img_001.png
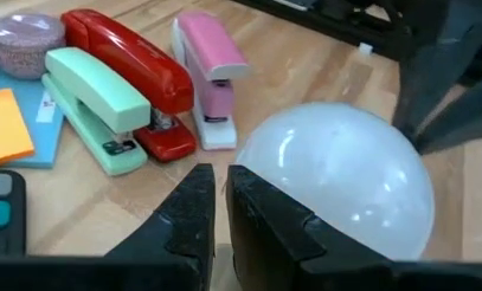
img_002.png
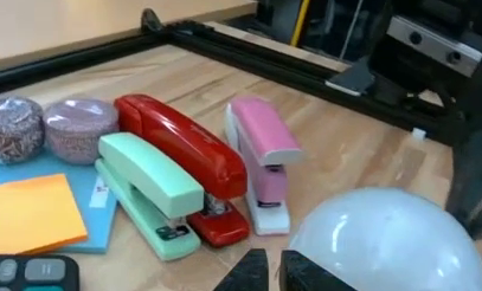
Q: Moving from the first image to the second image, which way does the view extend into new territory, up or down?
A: up
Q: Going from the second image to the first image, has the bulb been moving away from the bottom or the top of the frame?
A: the bottom
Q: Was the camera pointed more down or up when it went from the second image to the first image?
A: down
